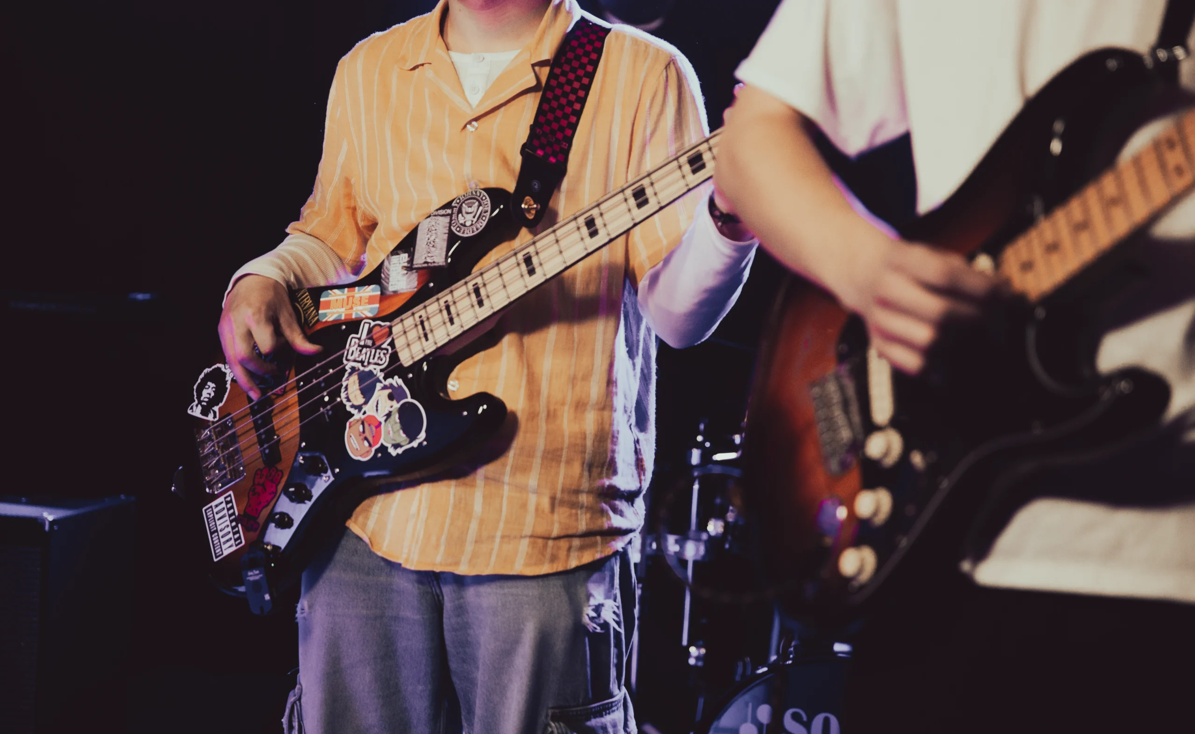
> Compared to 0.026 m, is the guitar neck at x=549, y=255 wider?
yes
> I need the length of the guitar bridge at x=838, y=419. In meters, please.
It's 0.08 m long.
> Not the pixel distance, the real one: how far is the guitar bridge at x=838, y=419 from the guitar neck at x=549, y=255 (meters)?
They're about 0.52 m apart.
